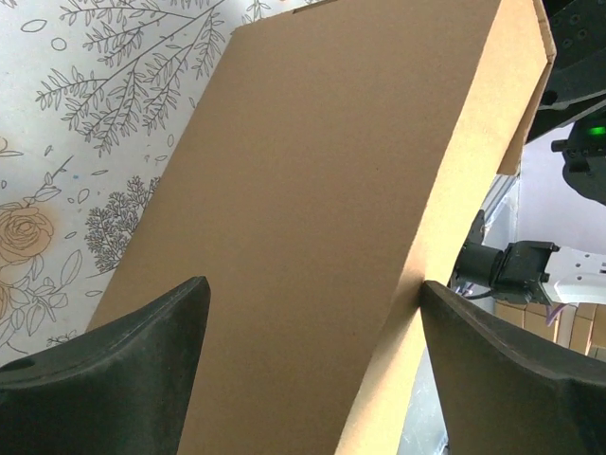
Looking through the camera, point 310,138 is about 17.4cm away.
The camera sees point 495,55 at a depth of 14.0cm.
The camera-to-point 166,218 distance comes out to 23.0cm.
